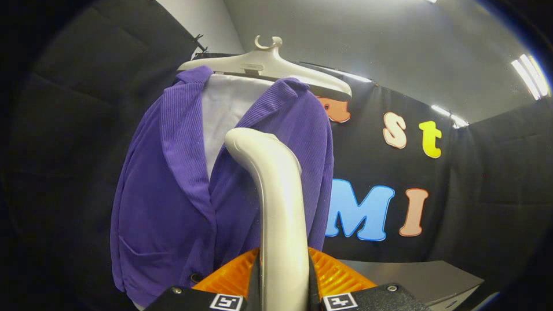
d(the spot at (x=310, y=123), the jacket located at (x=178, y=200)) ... 23.6 cm.
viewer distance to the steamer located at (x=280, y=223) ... 11.0 cm.
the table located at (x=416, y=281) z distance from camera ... 29.3 cm.
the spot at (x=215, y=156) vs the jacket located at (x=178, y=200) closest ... The jacket located at (x=178, y=200).
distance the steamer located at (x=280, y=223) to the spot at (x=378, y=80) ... 332.5 cm.
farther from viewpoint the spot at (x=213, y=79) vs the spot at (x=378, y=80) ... The spot at (x=378, y=80).
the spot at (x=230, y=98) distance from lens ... 31.1 cm.
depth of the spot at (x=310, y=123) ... 28.9 cm.
